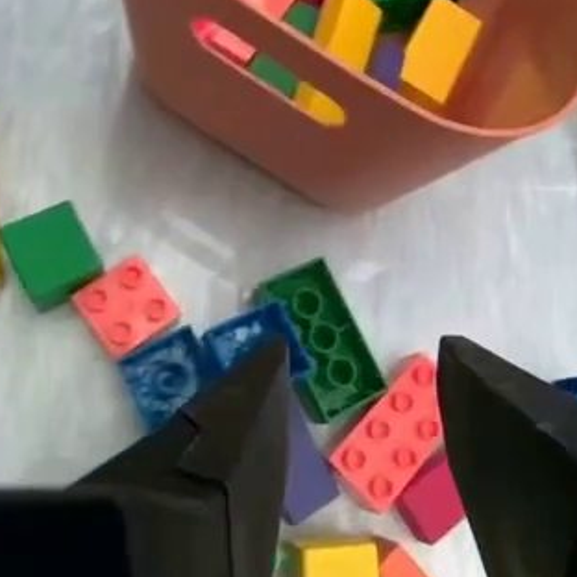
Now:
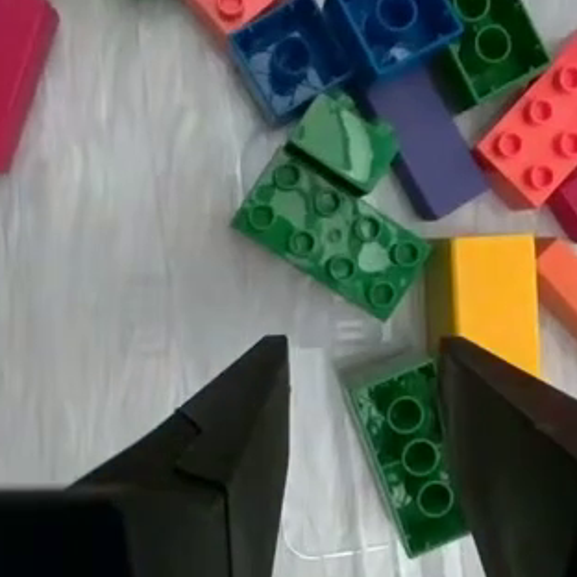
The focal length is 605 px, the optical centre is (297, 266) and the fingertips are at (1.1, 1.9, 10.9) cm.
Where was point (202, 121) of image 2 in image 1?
[84, 420]
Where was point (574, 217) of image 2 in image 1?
[414, 519]
